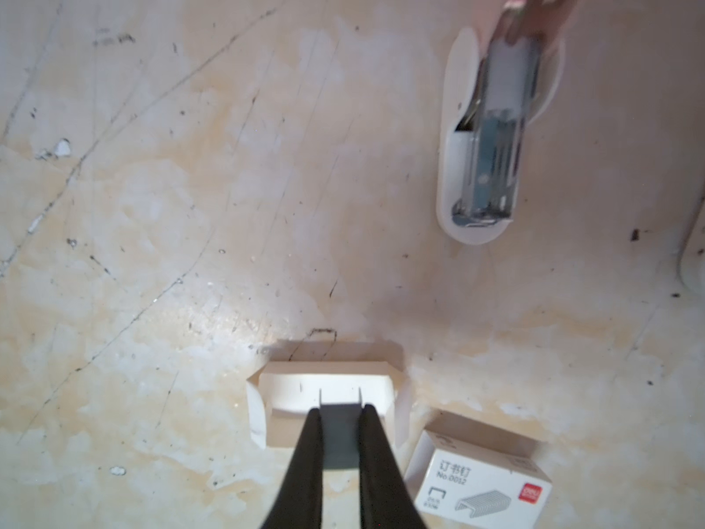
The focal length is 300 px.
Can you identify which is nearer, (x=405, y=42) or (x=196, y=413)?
(x=405, y=42)

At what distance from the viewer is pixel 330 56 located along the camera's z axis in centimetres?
10.9

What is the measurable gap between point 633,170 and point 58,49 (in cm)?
22.6

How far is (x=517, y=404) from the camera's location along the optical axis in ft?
0.464

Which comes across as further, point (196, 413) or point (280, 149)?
point (196, 413)

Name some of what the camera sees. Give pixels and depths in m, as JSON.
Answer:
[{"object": "white printed box sleeve", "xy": [480, 482], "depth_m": 0.131}]

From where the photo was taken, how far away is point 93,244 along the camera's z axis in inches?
4.71

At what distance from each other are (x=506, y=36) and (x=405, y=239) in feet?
0.227

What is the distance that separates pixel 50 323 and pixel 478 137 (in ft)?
0.628

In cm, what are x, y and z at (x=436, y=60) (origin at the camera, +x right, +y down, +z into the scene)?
(3.1, -7.1, 11.1)

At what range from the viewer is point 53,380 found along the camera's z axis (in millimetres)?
132

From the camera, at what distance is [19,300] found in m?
0.124

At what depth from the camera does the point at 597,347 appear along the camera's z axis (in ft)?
0.448

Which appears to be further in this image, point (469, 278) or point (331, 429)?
point (469, 278)

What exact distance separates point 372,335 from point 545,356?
0.077 m

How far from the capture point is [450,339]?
0.134 metres

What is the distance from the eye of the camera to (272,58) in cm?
10.8

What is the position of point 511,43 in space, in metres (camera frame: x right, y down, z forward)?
(0.049, -0.065, 0.094)
